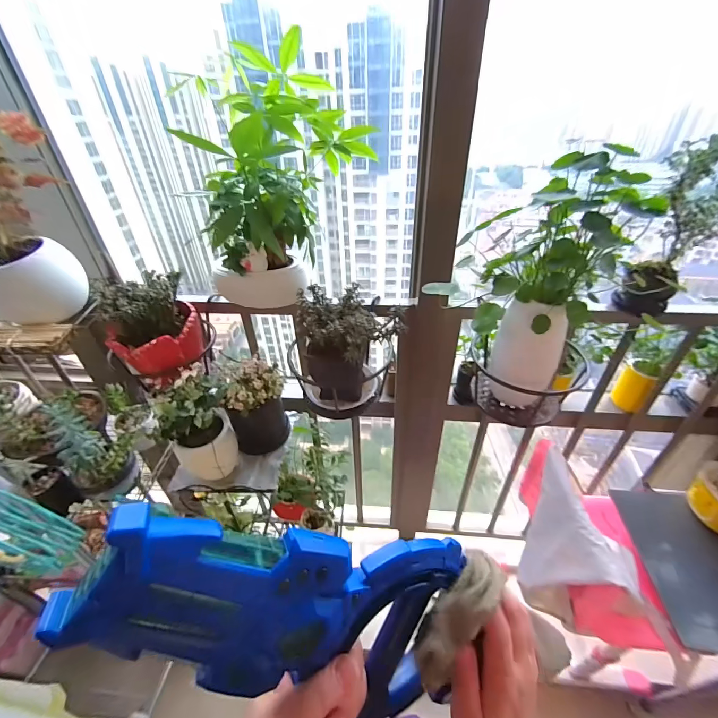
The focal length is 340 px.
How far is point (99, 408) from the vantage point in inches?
39.59

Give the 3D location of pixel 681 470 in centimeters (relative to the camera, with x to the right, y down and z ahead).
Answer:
(104.8, 36.4, 112.2)

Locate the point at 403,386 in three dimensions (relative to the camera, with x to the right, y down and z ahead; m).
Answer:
(0.119, 0.072, 0.913)

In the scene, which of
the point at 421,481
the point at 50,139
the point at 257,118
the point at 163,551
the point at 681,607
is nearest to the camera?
the point at 163,551

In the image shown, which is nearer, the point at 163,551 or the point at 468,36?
the point at 163,551

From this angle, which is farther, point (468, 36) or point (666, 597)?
point (666, 597)

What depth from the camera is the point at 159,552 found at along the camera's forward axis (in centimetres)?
16.7

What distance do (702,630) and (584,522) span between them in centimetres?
138.2

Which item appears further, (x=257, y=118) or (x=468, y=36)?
(x=257, y=118)

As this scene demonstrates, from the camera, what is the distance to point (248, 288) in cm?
79.0

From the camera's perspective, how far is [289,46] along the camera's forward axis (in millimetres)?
591

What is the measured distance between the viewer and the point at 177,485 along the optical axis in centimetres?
73.8

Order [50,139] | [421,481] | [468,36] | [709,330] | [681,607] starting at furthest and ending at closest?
[681,607]
[421,481]
[709,330]
[50,139]
[468,36]

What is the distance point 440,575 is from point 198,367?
1.793 feet

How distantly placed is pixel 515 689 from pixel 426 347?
641 mm

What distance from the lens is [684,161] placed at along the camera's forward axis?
1.971ft

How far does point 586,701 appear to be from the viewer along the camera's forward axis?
109.2cm

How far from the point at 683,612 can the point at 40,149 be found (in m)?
2.643

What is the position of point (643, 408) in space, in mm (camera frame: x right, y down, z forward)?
(785, 137, 950)

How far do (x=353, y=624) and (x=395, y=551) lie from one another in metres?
0.053

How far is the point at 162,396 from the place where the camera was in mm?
650

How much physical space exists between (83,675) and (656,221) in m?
2.197

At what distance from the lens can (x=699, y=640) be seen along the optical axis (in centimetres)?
142.5
